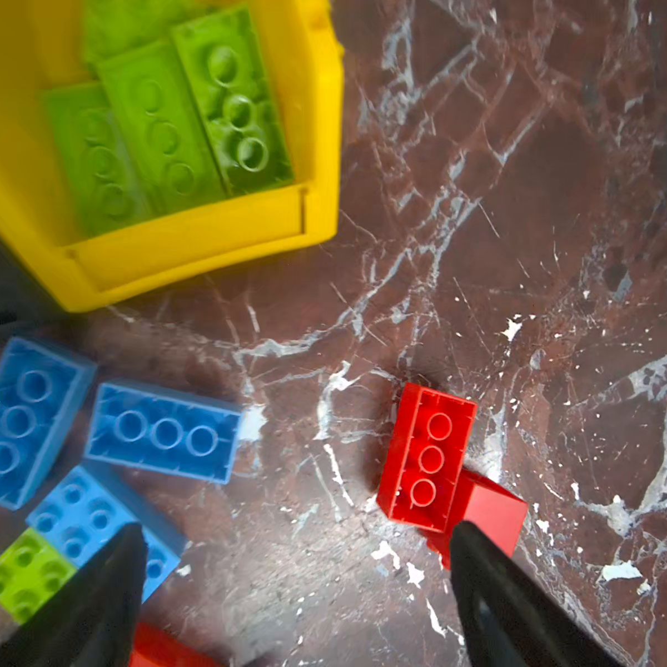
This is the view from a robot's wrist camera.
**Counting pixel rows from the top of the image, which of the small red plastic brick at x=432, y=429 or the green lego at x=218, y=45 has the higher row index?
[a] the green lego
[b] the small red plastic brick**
[b] the small red plastic brick

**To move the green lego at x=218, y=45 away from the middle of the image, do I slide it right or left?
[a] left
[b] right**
[a] left

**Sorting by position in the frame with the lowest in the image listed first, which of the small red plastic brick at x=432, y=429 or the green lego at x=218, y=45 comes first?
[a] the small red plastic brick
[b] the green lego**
[a] the small red plastic brick

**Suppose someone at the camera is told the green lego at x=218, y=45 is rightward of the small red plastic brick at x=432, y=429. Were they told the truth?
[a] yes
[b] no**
[b] no

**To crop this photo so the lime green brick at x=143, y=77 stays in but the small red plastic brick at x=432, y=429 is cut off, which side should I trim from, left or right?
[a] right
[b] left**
[a] right

